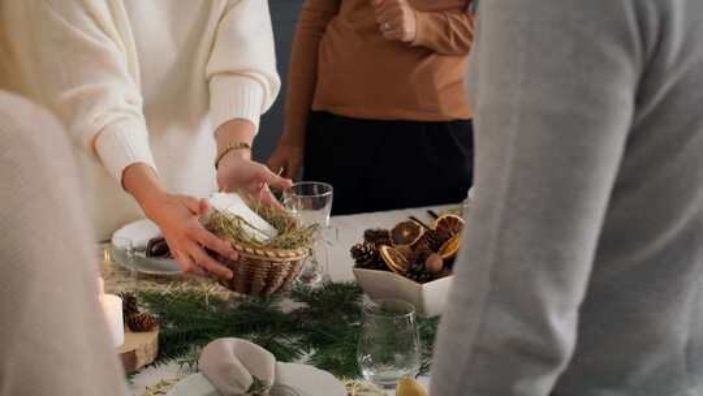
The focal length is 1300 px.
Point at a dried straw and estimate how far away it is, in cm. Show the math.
Position in the image: (270, 215)
Edge pixels: (206, 220), (314, 233)
Span in the image = √((314 − 206)² + (233 − 220)²) = 109 px
Real span ≈ 20.4 cm
Depth = focal length × real span / span in the image = 1300 × 20.4 / 109 = 243.3 cm
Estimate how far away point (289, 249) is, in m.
2.412
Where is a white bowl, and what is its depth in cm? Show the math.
Position in the image: (406, 289)
Edge pixels: (354, 275), (445, 300)
Span in the image = √((445 − 354)² + (300 − 275)²) = 94 px
Real span ≈ 17.4 cm
Depth = focal length × real span / span in the image = 1300 × 17.4 / 94 = 240.6 cm
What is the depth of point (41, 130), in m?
1.403
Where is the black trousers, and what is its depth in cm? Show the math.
Position in the image: (388, 162)
Edge pixels: (305, 158), (473, 166)
Span in the image = √((473 − 305)² + (166 − 158)²) = 168 px
Real span ≈ 45.3 cm
Depth = focal length × real span / span in the image = 1300 × 45.3 / 168 = 350.5 cm
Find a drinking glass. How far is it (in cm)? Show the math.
Position in the image: (310, 215)
Edge pixels: (307, 181), (318, 283)
Span in the image = √((318 − 307)² + (283 − 181)²) = 103 px
Real span ≈ 20.6 cm
Depth = focal length × real span / span in the image = 1300 × 20.6 / 103 = 260.0 cm
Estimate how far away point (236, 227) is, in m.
2.412
